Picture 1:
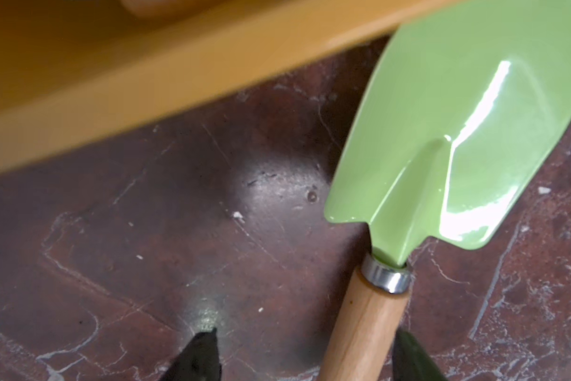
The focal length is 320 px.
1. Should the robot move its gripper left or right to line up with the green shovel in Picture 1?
Right.
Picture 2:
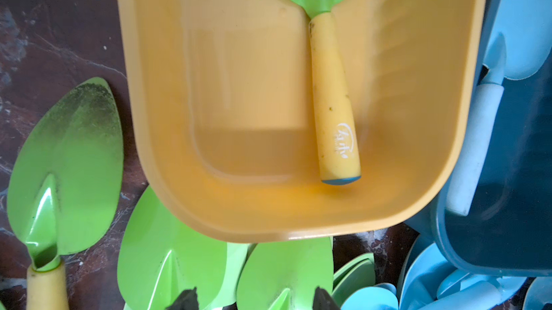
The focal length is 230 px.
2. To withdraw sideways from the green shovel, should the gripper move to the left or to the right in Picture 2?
Right.
